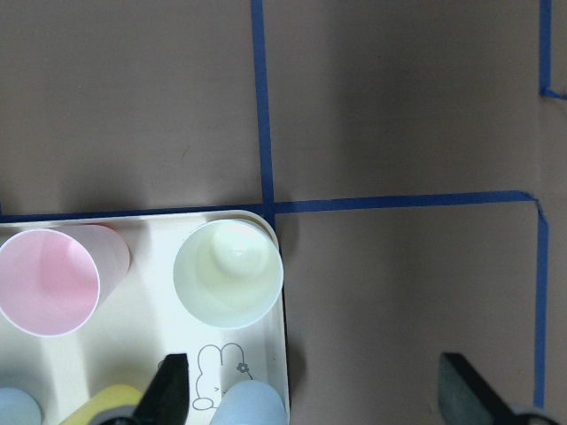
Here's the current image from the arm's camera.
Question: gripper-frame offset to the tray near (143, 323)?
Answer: left: 142 mm, down: 64 mm, forward: 202 mm

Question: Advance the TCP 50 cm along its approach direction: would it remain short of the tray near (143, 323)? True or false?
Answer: false

